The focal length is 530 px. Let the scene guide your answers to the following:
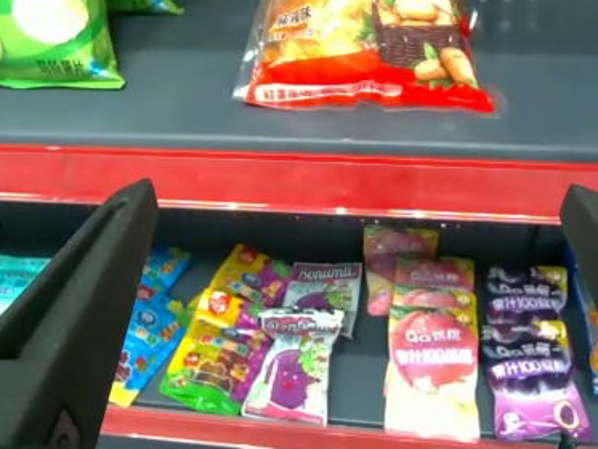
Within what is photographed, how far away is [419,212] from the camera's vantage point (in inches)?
13.19

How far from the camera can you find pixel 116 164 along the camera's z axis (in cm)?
35.9

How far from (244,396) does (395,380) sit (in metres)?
0.183

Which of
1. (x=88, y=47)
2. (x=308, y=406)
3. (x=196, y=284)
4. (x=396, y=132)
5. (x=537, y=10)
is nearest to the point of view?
(x=396, y=132)

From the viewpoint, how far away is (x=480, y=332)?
678mm

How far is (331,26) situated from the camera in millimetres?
360

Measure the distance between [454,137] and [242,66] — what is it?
0.171 m

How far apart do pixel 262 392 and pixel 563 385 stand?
35.9cm

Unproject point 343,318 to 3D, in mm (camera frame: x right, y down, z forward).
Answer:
(61, 125, 699)

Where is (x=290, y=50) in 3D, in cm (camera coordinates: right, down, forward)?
(-0.5, -12.2, 37.2)

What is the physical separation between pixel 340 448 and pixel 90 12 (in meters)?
0.524

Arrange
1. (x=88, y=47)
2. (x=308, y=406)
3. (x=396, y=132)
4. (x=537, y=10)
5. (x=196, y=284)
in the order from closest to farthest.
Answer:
(x=396, y=132) < (x=88, y=47) < (x=537, y=10) < (x=308, y=406) < (x=196, y=284)

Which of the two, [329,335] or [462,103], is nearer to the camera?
[462,103]

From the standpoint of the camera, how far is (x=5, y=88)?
430 millimetres

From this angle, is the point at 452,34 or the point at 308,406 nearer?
the point at 452,34

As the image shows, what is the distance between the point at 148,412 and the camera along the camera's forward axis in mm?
640

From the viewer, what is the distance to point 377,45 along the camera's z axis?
0.354m

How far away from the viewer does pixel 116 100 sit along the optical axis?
397 mm

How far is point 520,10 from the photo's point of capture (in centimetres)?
48.0

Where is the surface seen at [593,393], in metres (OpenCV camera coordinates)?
(0.352, 0.202, 0.609)

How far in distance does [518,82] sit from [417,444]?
0.425 m

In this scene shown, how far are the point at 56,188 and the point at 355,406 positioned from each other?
42.5cm
